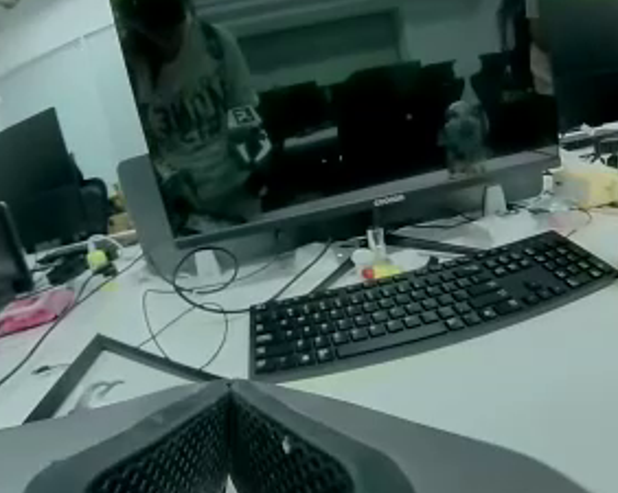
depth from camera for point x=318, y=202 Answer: 17.7 inches.
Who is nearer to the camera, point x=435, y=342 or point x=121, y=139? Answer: Point x=435, y=342.
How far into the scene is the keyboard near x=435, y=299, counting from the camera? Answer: 14.5 inches.
